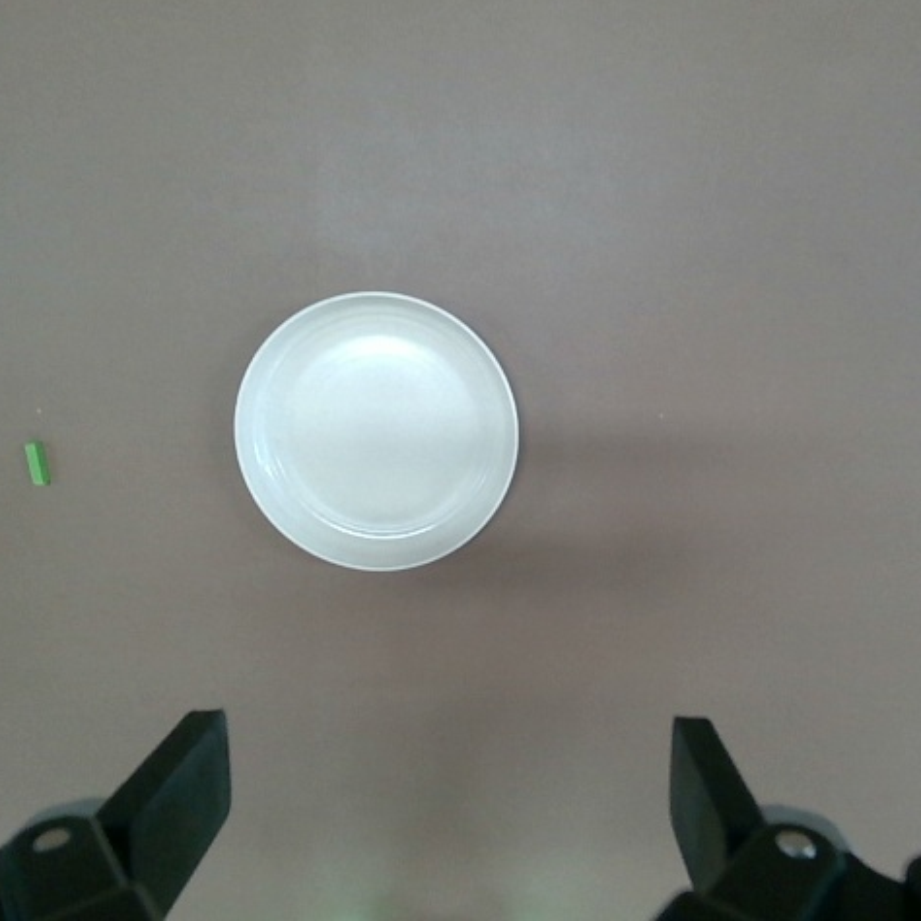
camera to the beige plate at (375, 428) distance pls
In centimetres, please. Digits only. 55
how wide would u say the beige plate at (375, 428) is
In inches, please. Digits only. 8
